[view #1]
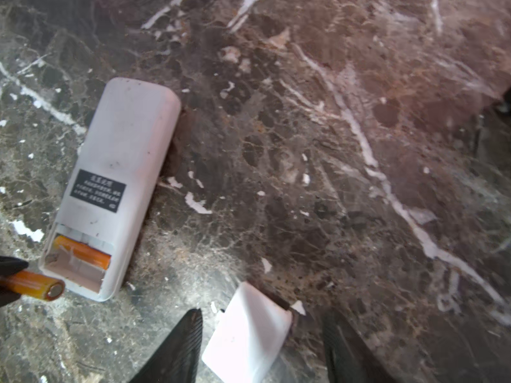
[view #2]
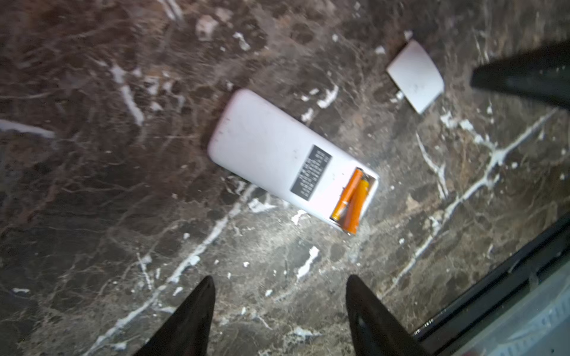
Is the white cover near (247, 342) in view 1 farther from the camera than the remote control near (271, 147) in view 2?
no
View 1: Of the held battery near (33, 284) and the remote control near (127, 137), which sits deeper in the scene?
the remote control
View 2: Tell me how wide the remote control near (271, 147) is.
about 53 mm
